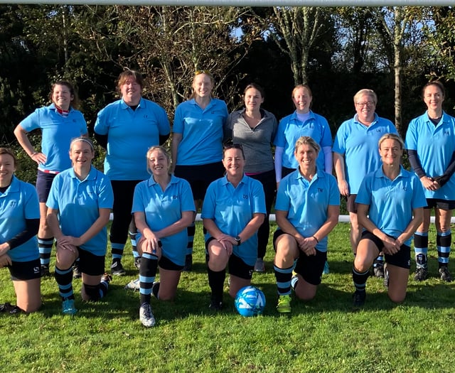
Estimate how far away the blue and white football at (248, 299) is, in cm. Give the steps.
Edge pixels: (250, 285), (250, 316)
True size: about 26.9 cm
Apparent size = 316 - 285 = 31 px
Focal length: about 480 px
Distance = focal length * true size / apparent size = 480 * 26.9 / 31 = 416.5 cm
